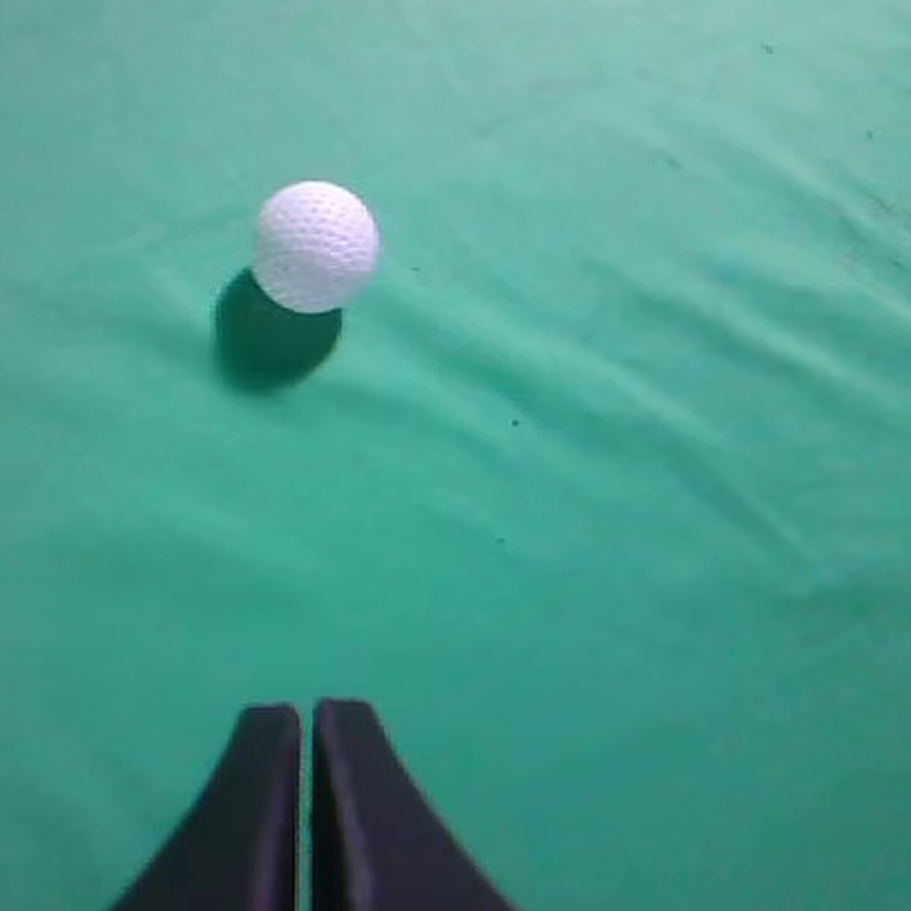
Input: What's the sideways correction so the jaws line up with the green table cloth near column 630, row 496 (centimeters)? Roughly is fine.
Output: 10 centimeters right
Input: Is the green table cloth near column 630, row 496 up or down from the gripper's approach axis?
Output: down
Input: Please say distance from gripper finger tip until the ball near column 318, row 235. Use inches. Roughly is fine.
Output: 9 inches
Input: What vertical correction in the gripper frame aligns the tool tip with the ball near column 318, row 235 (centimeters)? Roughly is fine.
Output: 3 centimeters up
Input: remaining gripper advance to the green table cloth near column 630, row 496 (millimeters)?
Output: 231 millimeters
